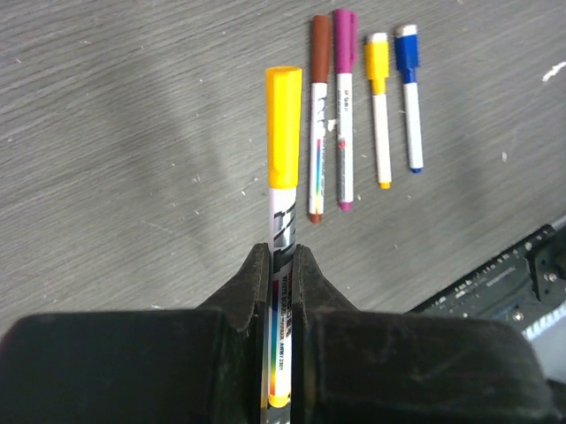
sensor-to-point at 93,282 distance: 8.8 in
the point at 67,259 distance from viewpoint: 8.5 in
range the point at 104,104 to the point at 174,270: 4.5 in
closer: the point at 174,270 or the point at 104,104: the point at 104,104
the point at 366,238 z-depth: 11.4 in
